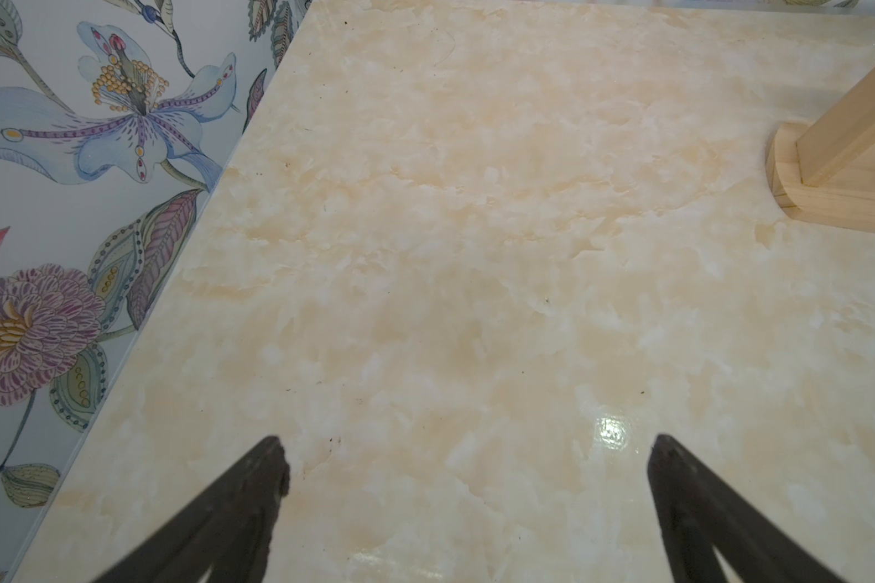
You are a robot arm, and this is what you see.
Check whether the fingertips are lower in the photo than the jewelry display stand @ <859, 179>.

Yes.

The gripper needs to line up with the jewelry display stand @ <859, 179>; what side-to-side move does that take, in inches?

Estimate: 11.9 in right.

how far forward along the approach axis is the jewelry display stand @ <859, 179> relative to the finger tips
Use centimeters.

It's 21.7 cm.

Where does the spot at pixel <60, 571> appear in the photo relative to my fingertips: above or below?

The spot at pixel <60, 571> appears below the fingertips in the photo.

